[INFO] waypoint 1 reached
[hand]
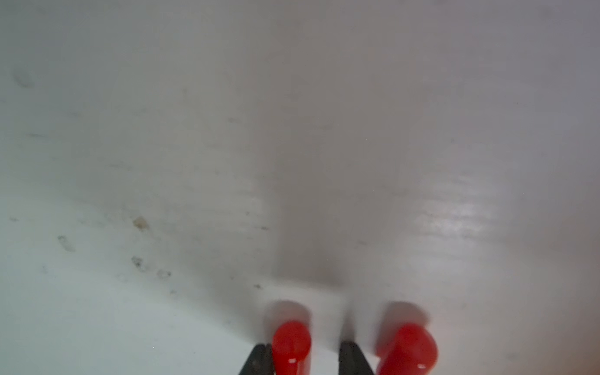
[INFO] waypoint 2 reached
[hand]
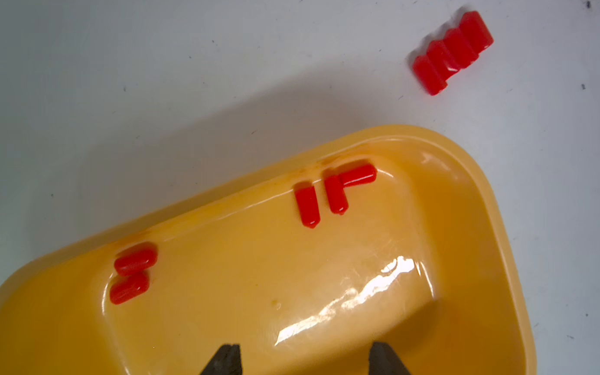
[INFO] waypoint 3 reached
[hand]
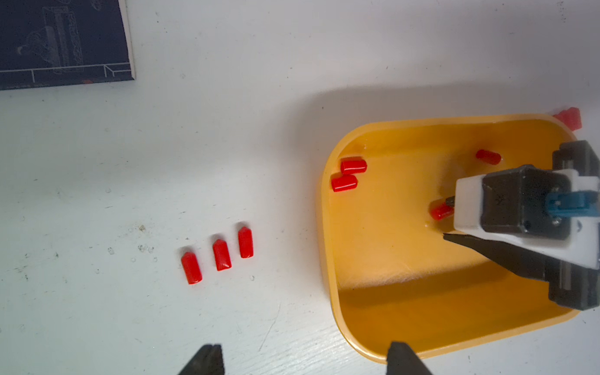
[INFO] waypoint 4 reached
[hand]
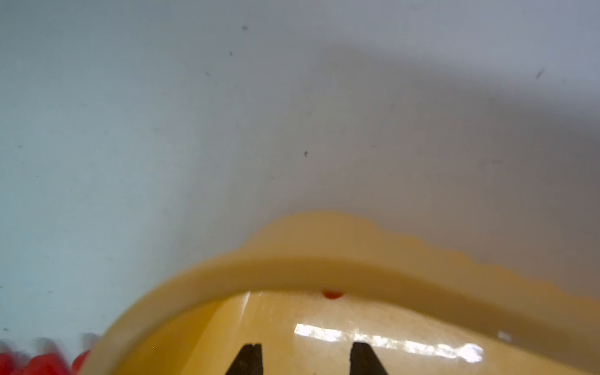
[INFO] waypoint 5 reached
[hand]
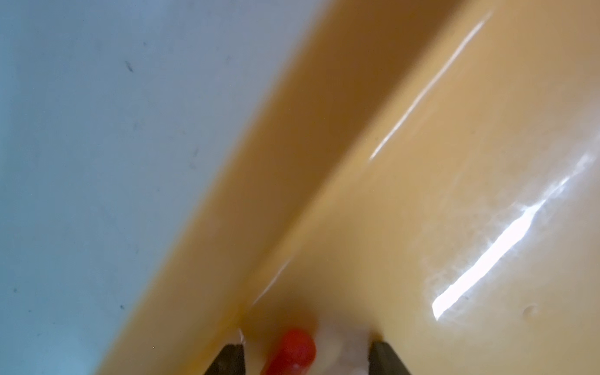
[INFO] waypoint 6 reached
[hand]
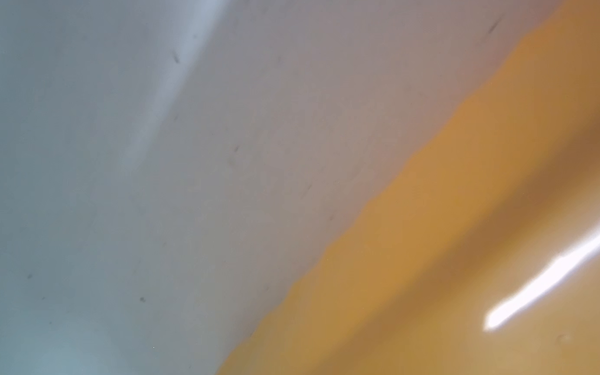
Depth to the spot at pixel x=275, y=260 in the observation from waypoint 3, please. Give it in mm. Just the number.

256

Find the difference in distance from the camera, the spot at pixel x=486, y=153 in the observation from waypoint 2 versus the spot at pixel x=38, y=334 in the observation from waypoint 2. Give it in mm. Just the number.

35

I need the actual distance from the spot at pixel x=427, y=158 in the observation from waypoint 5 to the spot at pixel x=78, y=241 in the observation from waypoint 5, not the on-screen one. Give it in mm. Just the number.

116

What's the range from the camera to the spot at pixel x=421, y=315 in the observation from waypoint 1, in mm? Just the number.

82

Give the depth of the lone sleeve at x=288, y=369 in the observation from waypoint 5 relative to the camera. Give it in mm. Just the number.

93

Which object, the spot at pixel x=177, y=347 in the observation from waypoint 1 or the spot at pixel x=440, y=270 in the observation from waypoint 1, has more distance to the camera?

spot at pixel x=177, y=347 in the observation from waypoint 1

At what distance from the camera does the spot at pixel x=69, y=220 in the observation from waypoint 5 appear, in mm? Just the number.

101

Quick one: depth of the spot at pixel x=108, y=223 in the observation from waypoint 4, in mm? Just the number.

119

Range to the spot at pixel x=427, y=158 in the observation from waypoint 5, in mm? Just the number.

77

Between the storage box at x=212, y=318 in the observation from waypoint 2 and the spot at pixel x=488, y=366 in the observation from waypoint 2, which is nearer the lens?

spot at pixel x=488, y=366 in the observation from waypoint 2

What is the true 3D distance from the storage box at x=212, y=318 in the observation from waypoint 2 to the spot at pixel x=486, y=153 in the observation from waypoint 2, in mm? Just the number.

211

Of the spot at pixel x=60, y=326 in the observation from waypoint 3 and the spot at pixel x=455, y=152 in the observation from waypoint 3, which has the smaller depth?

spot at pixel x=60, y=326 in the observation from waypoint 3

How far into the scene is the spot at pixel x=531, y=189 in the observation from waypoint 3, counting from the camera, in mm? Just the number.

146

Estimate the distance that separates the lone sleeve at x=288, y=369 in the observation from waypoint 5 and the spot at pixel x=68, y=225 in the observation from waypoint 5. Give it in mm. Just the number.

87

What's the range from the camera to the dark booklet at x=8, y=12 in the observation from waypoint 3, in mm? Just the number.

220

